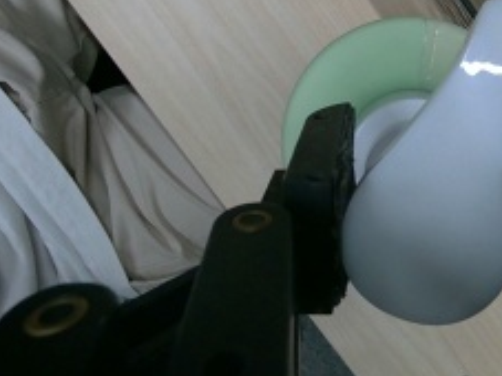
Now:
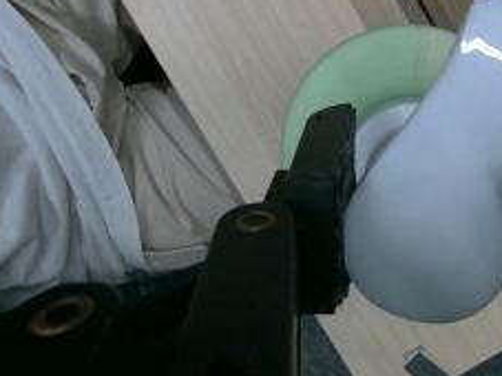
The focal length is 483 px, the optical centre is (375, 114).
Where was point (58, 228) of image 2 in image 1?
[18, 264]
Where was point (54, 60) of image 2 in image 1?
out of view
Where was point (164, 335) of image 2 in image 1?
on the gripper
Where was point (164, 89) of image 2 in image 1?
[133, 87]
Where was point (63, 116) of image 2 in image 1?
[2, 132]
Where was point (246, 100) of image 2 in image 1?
[221, 94]
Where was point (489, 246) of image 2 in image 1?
moved
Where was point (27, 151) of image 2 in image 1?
out of view
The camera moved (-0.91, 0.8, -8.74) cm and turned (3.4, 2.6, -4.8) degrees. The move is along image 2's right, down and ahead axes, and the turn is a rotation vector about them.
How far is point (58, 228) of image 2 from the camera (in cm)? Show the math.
Same point in image 1: (18, 264)
Lens distortion: small
Corrected for the turn = (18, 264) rotated by (-3.4, -2.6, 4.8) degrees = (-38, 269)
Disparity in x = -38 - 58 = -96 px
Pixels from centre = -38 - 375 = -413 px
Depth = (focal length * move right - pixels from centre * move ahead) / disparity = (483 * (-0.91) - (-413) * (-8.74)) / (-96) = (-439.53 - 3609.62) / (-96) = -4049.15 / (-96) = 42.2 cm
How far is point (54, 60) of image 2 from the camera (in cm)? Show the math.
Same point in image 1: out of view, so can't triangulate
Depth ~ 40.0 cm
